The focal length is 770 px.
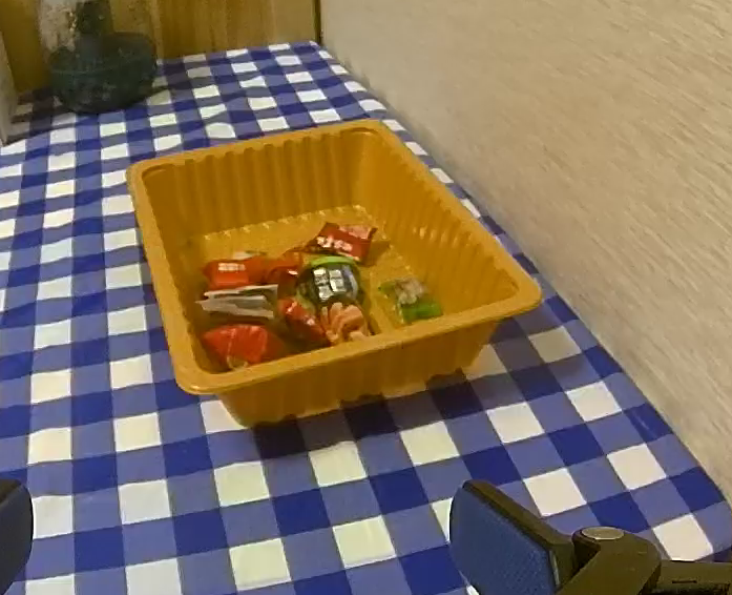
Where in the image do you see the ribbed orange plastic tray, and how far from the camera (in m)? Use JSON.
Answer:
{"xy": [464, 227], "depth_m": 0.522}

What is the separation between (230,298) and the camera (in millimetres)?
460

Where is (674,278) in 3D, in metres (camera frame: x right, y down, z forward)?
(0.184, -0.012, 0.442)

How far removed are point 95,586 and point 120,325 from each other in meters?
0.219

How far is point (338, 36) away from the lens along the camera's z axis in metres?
0.933

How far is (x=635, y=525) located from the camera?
403 mm

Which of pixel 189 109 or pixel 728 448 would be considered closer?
pixel 728 448

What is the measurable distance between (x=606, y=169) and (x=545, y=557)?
0.426 metres

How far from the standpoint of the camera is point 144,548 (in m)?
0.391

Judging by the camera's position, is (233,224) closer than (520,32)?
No

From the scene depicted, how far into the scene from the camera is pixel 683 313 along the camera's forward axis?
0.442 m

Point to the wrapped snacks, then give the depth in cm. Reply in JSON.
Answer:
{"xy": [307, 295], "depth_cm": 54.6}

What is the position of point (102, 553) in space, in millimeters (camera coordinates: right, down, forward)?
(-137, 137, 387)

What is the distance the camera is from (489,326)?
0.465 m

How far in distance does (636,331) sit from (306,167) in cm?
29.8

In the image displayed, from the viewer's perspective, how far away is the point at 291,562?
387mm

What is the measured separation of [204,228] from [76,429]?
223 millimetres

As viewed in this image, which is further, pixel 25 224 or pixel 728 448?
pixel 25 224

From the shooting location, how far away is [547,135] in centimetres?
54.5
